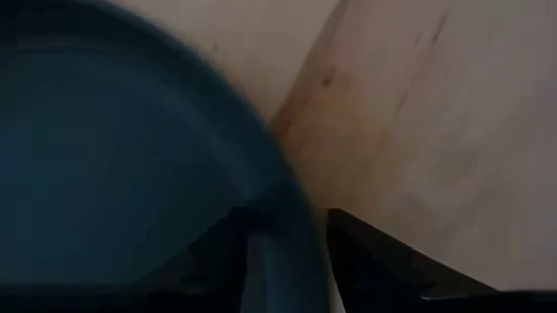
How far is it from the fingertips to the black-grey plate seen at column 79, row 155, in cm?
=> Approximately 8.2 cm.
